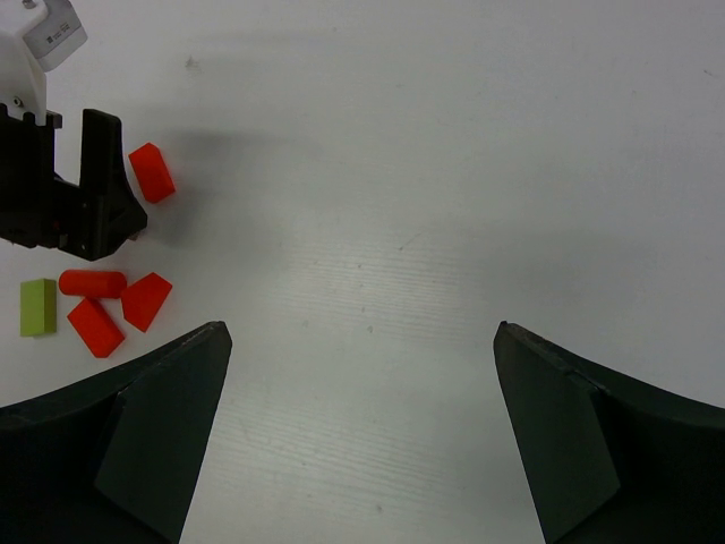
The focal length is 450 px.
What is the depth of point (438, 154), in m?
0.360
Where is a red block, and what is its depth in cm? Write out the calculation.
Location: (88, 317)
Opposite edges: (82, 338), (109, 317)
Size in pixels = √((109 − 82)² + (338 − 317)²) = 34 px
True size ≈ 2.9 cm
Distance = focal length × true size ÷ size in pixels = 450 × 2.9 ÷ 34 = 38.4 cm
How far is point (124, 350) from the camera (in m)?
0.385
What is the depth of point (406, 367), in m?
0.337
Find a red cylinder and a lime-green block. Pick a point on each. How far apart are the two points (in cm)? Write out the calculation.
Red cylinder: at (94, 283), depth ≈ 37.8 cm
Lime-green block: at (39, 291), depth ≈ 39.9 cm
Offset in the image plane ≈ 6.4 cm
Depth offset = 39.9 − 37.8 = 2.1 cm
Straight-line distance = √(offset in the image plane² + depth offset²) = √(6.4² + 2.1²) = 6.7 cm
